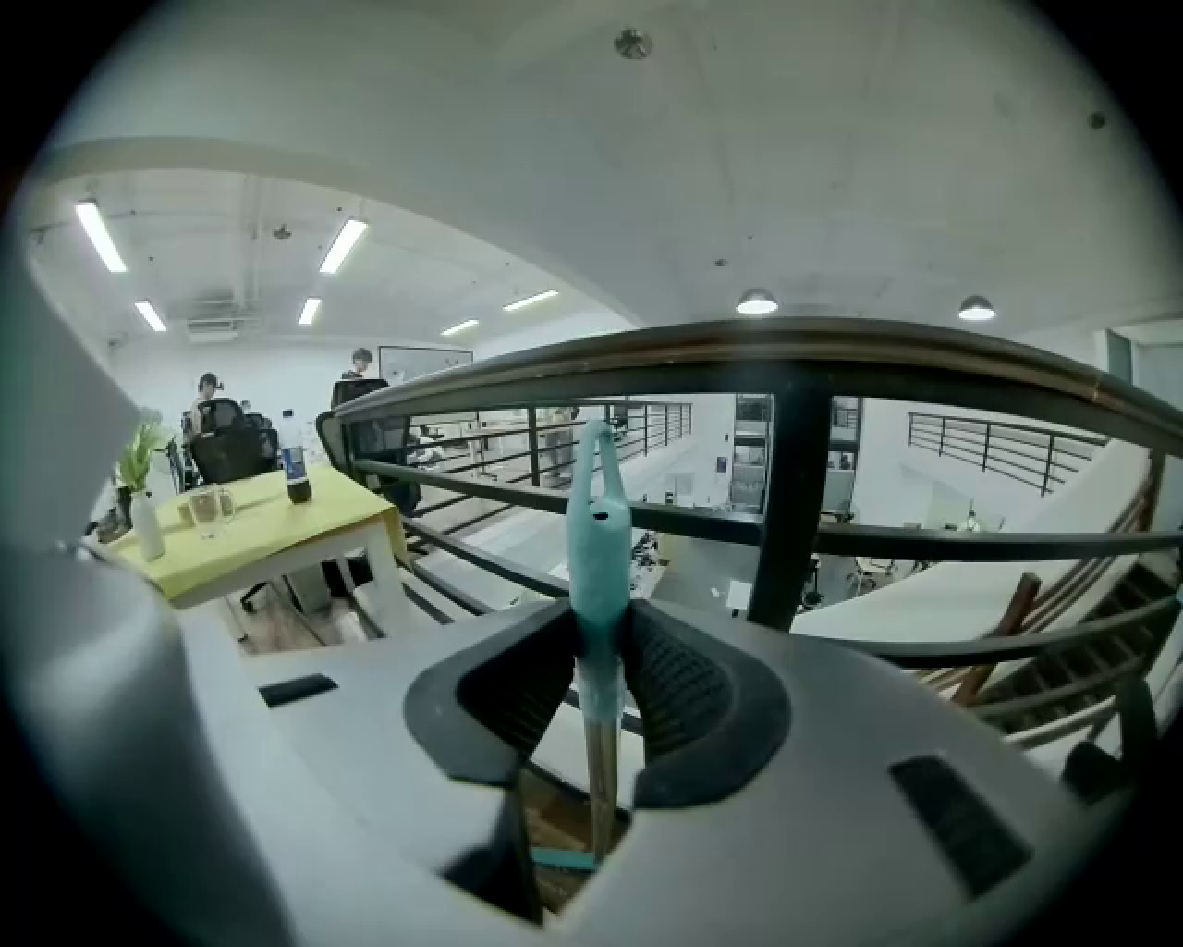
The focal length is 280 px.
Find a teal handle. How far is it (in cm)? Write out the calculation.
Location: (597, 524)
Opposite edges: (570, 571), (629, 568)
Size in pixels = sqrt((629 - 570)^2 + (571 - 568)^2) = 59 px
Real size: about 2.1 cm
Depth = focal length * real size / size in pixels = 280 * 2.1 / 59 = 10.0 cm
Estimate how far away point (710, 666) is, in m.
0.06
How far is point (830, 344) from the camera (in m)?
0.22
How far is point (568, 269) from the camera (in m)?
2.26
